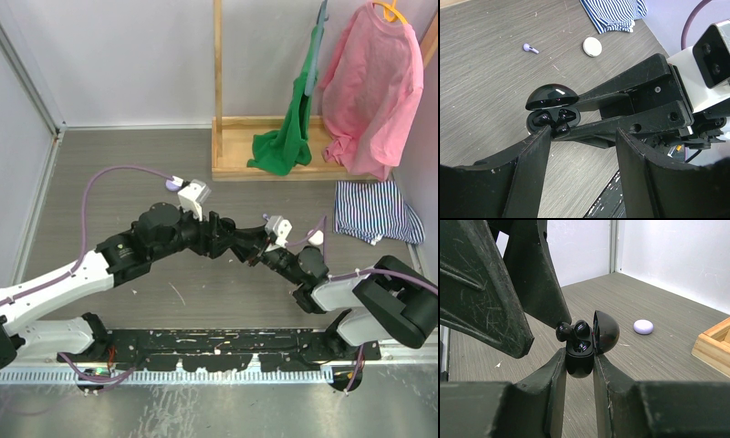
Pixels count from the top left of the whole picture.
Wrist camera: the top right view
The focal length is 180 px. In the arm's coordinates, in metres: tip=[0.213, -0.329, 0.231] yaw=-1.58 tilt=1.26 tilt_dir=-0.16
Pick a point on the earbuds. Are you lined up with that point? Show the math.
Earbuds: pixel (544, 119)
Where the gripper would land if lowered straight down: (575, 133)
Gap right in the picture ≈ -0.031 m
Gap up in the picture ≈ 0.008 m
Picture right, in the arm's axes = (cos(yaw), sin(yaw)) = (cos(-1.58), sin(-1.58)) = (-0.009, -1.000)
Picture up, in the arm's axes = (-sin(yaw), cos(yaw)) = (1.000, -0.009)
Move = gap right × picture right + gap up × picture up = -0.031 × (-0.009, -1.000) + 0.008 × (1.000, -0.009) = (0.008, 0.031) m
Target = tip + move = (0.213, -0.329) + (0.008, 0.031) = (0.221, -0.298) m
Distance to move = √(0.008² + 0.031²) = 0.032 m
Lined up (within 0.02 m)? 0.032 ≥ 0.02, so no
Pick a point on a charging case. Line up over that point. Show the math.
Charging case: pixel (551, 97)
Where the gripper would land if lowered straight down: (575, 133)
Gap right in the picture ≈ -0.029 m
Gap up in the picture ≈ 0.023 m
Picture right, in the arm's axes = (cos(yaw), sin(yaw)) = (cos(-1.58), sin(-1.58)) = (-0.009, -1.000)
Picture up, in the arm's axes = (-sin(yaw), cos(yaw)) = (1.000, -0.009)
Move = gap right × picture right + gap up × picture up = -0.029 × (-0.009, -1.000) + 0.023 × (1.000, -0.009) = (0.023, 0.029) m
Target = tip + move = (0.213, -0.329) + (0.023, 0.029) = (0.236, -0.300) m
Distance to move = √(0.023² + 0.029²) = 0.037 m
Lined up before the move (within 0.02 m)? 0.037 ≥ 0.02, so no
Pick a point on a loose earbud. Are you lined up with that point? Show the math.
Loose earbud: pixel (530, 49)
Where the gripper would land if lowered straight down: (575, 133)
Gap right in the picture ≈ -0.034 m
Gap up in the picture ≈ 0.208 m
Picture right, in the arm's axes = (cos(yaw), sin(yaw)) = (cos(-1.58), sin(-1.58)) = (-0.009, -1.000)
Picture up, in the arm's axes = (-sin(yaw), cos(yaw)) = (1.000, -0.009)
Move = gap right × picture right + gap up × picture up = -0.034 × (-0.009, -1.000) + 0.208 × (1.000, -0.009) = (0.208, 0.032) m
Target = tip + move = (0.213, -0.329) + (0.208, 0.032) = (0.421, -0.297) m
Distance to move = √(0.208² + 0.032²) = 0.210 m
Lined up (within 0.02 m)? 0.210 ≥ 0.02, so no
